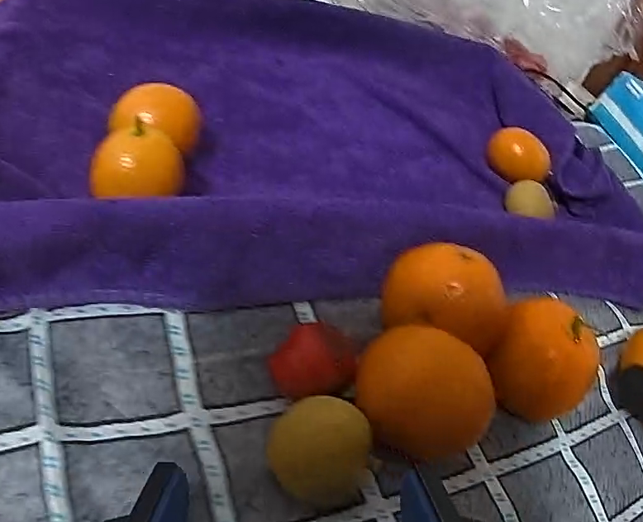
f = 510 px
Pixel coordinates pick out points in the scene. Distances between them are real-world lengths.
Please give distance of pixel (166, 493) from pixel (199, 257).
7.1cm

Please give distance of pixel (485, 317) from pixel (246, 244).
7.7cm

Please give distance of pixel (96, 101) from pixel (115, 406).
14.8cm

When you look at this photo, can you tell me which of the two, pixel (166, 493) or pixel (96, 101), is positioned farther away from the camera that took it?
pixel (96, 101)

Quick one: depth of pixel (115, 406)?
12.6cm

How far off is pixel (246, 244) from whoever took this picture?
14.7cm

What's the z-distance of pixel (237, 190) from the camera?
19.6cm

